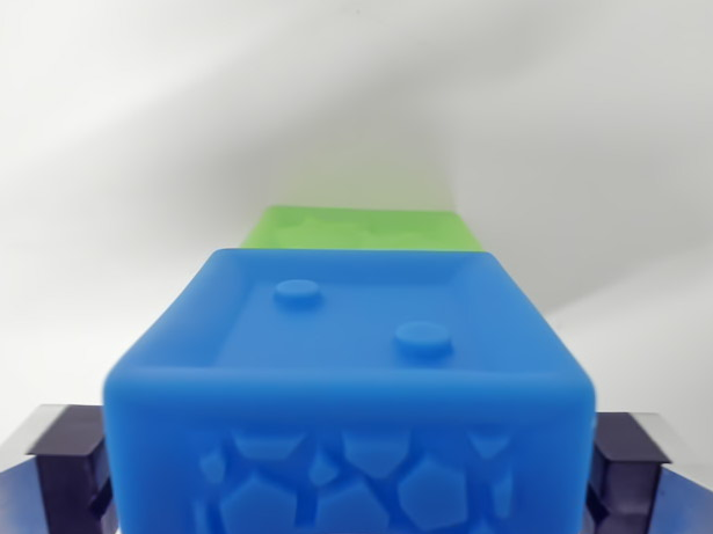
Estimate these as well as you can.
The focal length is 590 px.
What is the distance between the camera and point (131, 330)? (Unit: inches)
6.9
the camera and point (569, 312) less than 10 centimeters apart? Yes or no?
no
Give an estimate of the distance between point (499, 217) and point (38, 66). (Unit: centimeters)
12.8
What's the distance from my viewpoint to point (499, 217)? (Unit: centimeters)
16.4
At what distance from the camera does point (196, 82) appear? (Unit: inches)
6.1
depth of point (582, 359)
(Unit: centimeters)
17.6
